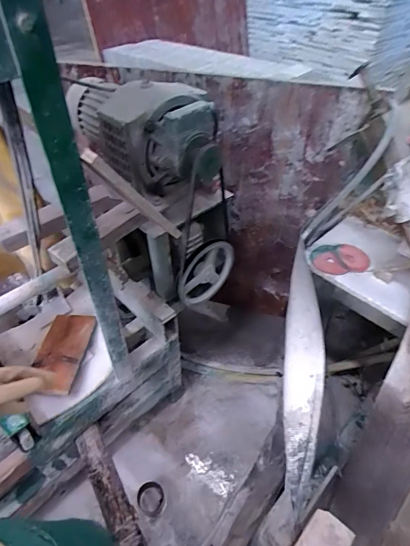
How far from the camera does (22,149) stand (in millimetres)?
562

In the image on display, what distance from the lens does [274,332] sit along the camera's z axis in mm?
1503

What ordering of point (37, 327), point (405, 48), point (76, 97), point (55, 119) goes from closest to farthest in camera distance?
1. point (55, 119)
2. point (76, 97)
3. point (37, 327)
4. point (405, 48)

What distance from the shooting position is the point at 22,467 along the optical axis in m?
0.859

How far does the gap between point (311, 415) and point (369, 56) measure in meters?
2.234

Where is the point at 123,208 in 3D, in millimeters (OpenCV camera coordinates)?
(-193, -152, 843)

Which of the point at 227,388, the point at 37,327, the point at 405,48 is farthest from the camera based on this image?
the point at 405,48

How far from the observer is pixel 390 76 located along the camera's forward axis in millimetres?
2292

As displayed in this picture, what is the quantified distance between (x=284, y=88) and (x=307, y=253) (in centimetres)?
40.7

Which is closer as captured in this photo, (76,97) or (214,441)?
(76,97)

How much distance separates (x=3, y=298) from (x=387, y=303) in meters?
0.848

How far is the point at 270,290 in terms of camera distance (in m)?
1.454

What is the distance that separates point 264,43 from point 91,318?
1.998m

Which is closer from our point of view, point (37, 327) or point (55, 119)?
point (55, 119)

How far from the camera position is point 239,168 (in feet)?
3.542

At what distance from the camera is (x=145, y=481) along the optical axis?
3.731 feet

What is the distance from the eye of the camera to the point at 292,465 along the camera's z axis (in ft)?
1.875

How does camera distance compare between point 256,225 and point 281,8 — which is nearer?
point 256,225

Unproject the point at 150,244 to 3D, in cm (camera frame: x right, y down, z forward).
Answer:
(-13.3, -6.9, 87.5)

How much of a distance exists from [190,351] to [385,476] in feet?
2.618

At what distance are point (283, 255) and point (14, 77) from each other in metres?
1.028

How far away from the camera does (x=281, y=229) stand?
1.222 metres

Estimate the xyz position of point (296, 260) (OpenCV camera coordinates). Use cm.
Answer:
(22.1, -2.9, 86.1)
